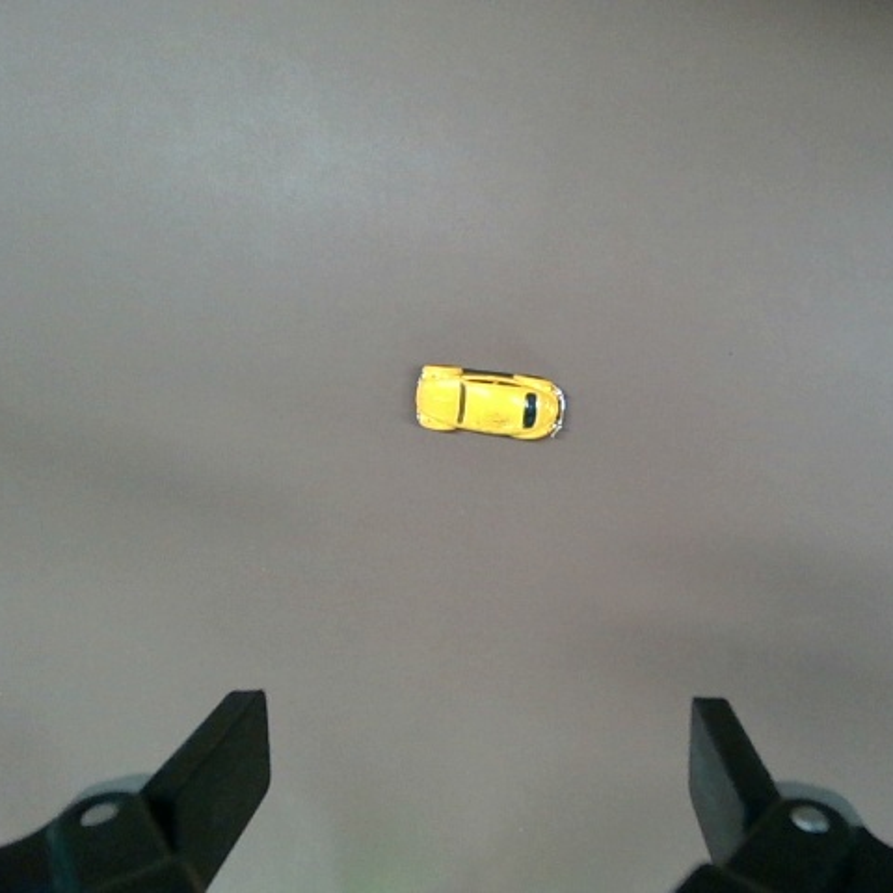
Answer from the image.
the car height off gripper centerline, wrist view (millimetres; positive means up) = 50
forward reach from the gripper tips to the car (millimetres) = 360
